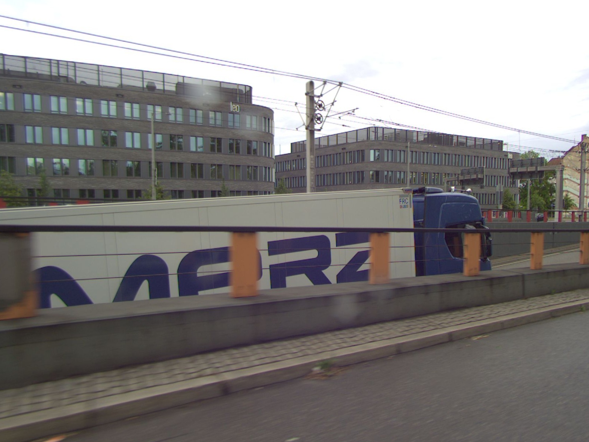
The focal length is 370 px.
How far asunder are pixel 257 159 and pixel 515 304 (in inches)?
2062

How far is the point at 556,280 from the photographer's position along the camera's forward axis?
7045mm

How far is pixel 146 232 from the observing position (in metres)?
5.05

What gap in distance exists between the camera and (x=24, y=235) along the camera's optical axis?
175 inches

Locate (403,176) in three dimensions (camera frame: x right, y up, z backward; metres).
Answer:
(20.16, 7.88, -67.06)

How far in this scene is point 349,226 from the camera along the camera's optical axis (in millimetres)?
6654

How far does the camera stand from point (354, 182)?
6734 cm

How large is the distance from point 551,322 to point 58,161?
54002mm

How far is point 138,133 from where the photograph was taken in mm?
50004

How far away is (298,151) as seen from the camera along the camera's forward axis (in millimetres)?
79770

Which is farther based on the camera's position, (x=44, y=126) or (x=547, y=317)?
(x=44, y=126)

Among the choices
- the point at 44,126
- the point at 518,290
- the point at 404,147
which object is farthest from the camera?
the point at 404,147

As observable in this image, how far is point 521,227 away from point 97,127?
48464mm

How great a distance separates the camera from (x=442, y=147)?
2760 inches

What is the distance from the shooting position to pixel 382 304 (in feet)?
16.0

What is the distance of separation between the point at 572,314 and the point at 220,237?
6144 mm

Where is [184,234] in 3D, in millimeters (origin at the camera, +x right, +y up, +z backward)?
(-1536, -183, -5292)

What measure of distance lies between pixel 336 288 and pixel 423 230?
2644 mm

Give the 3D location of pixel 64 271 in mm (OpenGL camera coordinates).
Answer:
(-2781, -587, -4634)

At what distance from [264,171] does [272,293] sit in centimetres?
5299

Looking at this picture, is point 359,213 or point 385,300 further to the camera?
point 359,213

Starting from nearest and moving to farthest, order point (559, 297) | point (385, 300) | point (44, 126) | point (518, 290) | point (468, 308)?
point (385, 300) → point (468, 308) → point (518, 290) → point (559, 297) → point (44, 126)

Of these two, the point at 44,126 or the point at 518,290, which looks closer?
the point at 518,290
